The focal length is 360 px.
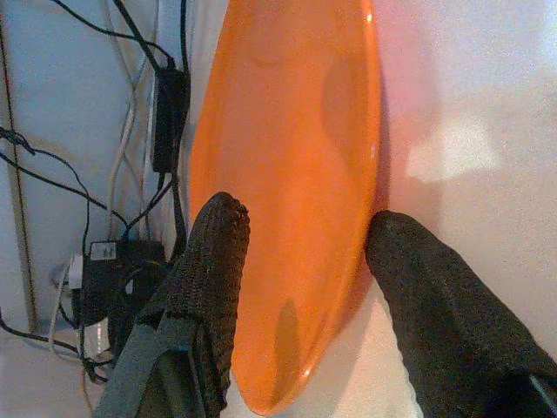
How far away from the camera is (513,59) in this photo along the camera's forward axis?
3.13 inches

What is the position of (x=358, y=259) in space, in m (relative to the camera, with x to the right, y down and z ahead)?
(0.024, 0.014, 0.109)

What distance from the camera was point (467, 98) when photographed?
9.0 centimetres

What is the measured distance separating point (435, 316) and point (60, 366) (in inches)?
27.09

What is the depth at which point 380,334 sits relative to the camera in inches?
4.39

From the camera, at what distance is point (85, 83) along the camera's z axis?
0.44 metres

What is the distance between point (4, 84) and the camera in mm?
416

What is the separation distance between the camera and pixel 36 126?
0.45m

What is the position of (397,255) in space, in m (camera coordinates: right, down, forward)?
(0.030, 0.011, 0.088)

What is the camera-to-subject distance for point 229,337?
7.7 cm

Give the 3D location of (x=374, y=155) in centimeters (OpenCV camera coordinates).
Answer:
(2.8, -1.7, 10.4)

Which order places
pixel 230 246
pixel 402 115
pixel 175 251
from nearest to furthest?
pixel 230 246
pixel 402 115
pixel 175 251

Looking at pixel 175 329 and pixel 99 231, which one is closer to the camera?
pixel 175 329

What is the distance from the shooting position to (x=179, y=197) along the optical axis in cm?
42.8

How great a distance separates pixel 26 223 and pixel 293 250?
0.52 meters

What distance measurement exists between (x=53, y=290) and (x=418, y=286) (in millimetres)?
683

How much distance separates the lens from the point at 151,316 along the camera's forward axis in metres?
0.07

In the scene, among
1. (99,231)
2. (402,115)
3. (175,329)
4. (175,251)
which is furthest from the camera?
(99,231)

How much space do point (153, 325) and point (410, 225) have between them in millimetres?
67

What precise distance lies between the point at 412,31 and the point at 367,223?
59 millimetres

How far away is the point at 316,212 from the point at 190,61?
34.0 centimetres

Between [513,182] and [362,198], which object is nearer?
[513,182]

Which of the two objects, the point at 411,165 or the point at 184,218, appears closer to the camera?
the point at 411,165
